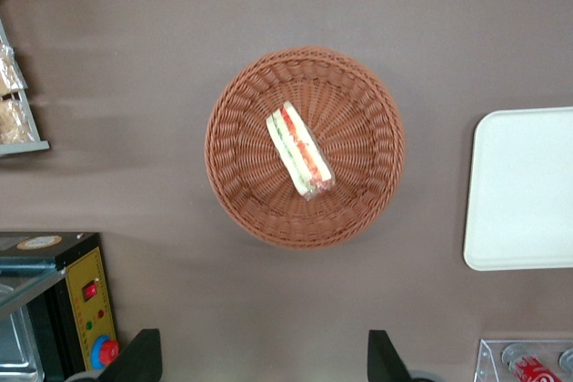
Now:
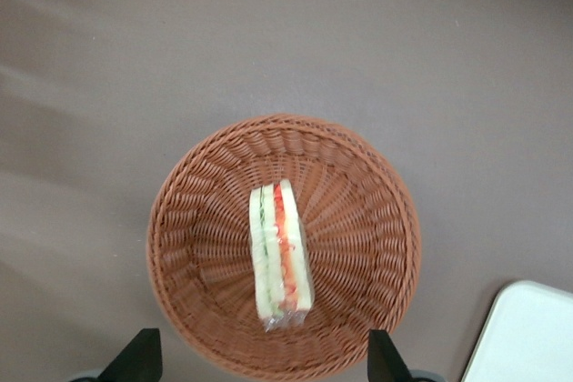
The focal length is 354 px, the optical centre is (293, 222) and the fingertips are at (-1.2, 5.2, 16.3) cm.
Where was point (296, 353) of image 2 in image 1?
[339, 222]
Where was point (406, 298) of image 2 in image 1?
[400, 154]
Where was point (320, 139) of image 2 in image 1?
[300, 62]
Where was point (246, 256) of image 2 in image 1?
[280, 168]
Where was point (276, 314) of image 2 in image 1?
[310, 188]
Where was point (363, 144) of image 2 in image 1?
[331, 53]
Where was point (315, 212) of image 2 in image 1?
[316, 117]
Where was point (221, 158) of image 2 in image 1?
[237, 104]
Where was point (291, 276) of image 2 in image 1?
[312, 162]
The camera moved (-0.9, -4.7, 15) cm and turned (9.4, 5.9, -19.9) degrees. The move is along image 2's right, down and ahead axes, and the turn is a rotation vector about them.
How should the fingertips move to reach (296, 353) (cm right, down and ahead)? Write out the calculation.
Same point in image 1: (339, 222)
Lens distortion: small
Without the rotation = (339, 222) rotated by (-9.4, -5.9, 19.9) degrees = (291, 289)
Shift in y = 289 - 353 = -64 px
Pixels from centre = 289 - 222 = 67 px
Depth = (focal length × move down - pixels from centre × move ahead) / shift = (354 × (-4.7) - 67 × 15) / (-64) = (-1663.8 - 1005) / (-64) = -2668.8 / (-64) = 41.7 cm
Right of the camera = (x - centre x) × depth / focal length = (296 - 293) × 41.7 / 354 = 0.4 cm
Down from the camera = (y - centre y) × depth / focal length = (353 - 222) × 41.7 / 354 = 15.4 cm
Offset = (right, down, depth) - fingertips = (0.4, 15.4, 41.7) - (-1.2, 5.2, 16.3) = (1.6, 10.2, 25.4) cm
Would the fingertips close on that exact spot? no
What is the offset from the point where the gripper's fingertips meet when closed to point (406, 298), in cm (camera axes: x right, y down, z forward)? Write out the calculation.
Same point in image 1: (400, 154)
Lens distortion: small
Without the rotation = (400, 154) rotated by (-9.4, -5.9, 19.9) degrees = (367, 245)
Shift in y = 245 - 298 = -53 px
Pixels from centre = 245 - 222 = 23 px
Depth = (focal length × move down - pixels from centre × move ahead) / shift = (354 × (-4.7) - 23 × 15) / (-53) = (-1663.8 - 345) / (-53) = -2008.8 / (-53) = 37.9 cm
Right of the camera = (x - centre x) × depth / focal length = (406 - 293) × 37.9 / 354 = 12.1 cm
Down from the camera = (y - centre y) × depth / focal length = (298 - 222) × 37.9 / 354 = 8.1 cm
Offset = (right, down, depth) - fingertips = (12.1, 8.1, 37.9) - (-1.2, 5.2, 16.3) = (13.3, 2.9, 21.6) cm
Would the fingertips close on that exact spot? no
